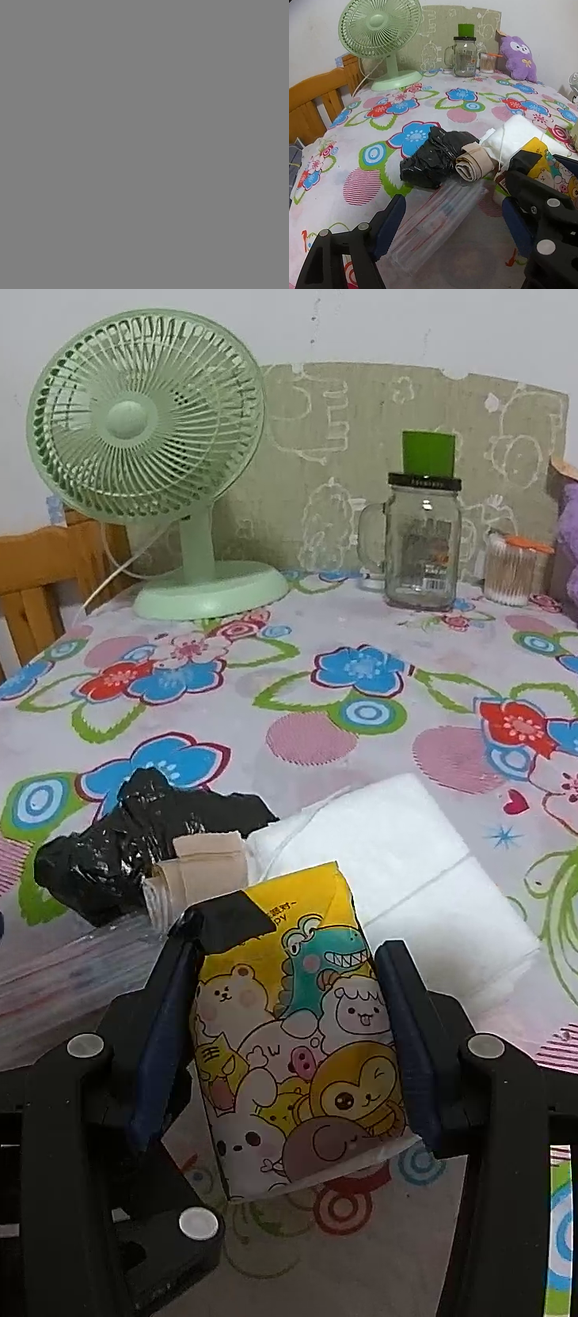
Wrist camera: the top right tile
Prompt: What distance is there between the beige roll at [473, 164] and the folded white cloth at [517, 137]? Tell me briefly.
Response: Around 5.8 cm.

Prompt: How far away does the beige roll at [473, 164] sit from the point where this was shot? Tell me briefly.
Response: Around 12.8 cm.

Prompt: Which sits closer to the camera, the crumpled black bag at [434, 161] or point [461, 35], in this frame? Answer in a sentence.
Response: That would be the crumpled black bag at [434, 161].

